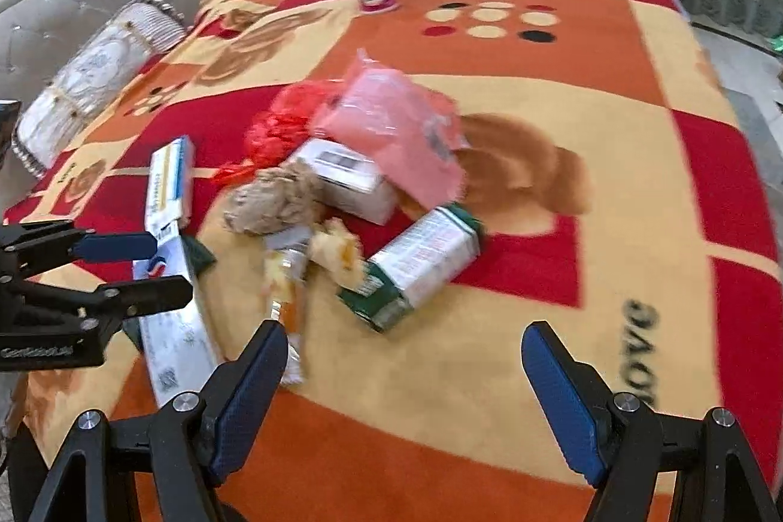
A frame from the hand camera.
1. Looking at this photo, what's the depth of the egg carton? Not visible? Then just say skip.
skip
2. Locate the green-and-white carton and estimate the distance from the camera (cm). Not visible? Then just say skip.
[419, 267], 17.3cm
